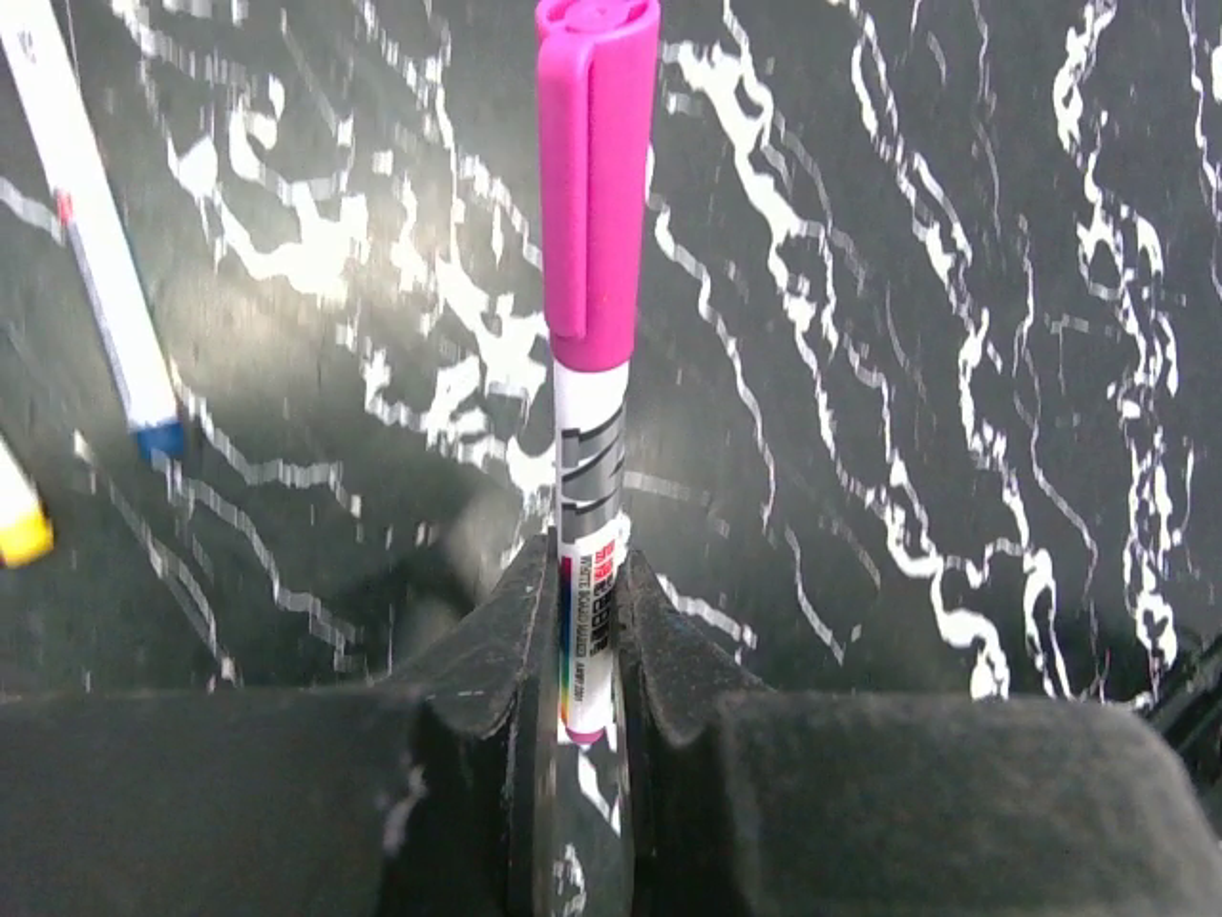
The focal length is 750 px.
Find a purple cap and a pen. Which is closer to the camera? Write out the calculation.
Purple cap: pixel (596, 42), depth ≈ 6.8 cm
Pen: pixel (35, 52), depth ≈ 14.4 cm
Depths: 6.8 < 14.4
Closer: purple cap
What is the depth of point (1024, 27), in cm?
27.3
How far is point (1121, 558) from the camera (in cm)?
32.2
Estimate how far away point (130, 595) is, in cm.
16.5
